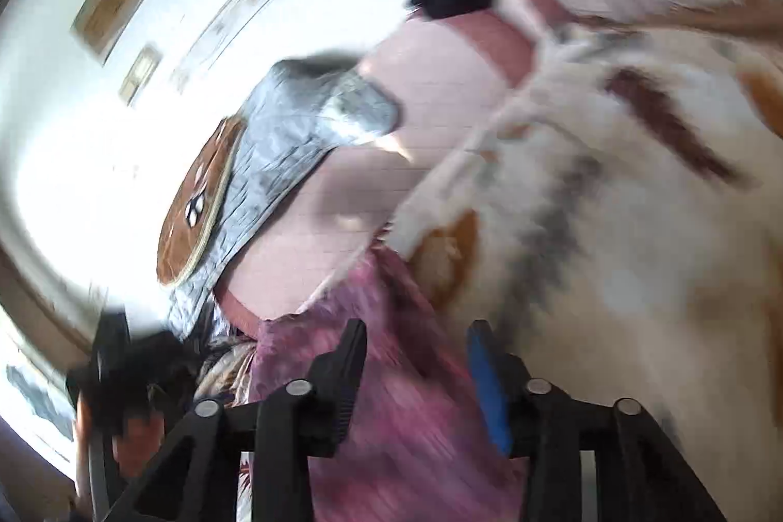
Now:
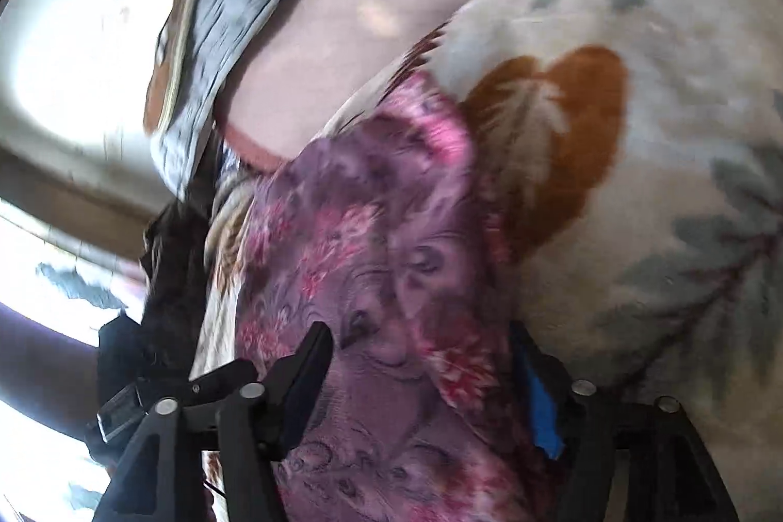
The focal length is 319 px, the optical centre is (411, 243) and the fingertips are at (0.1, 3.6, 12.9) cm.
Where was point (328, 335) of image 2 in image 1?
[364, 334]
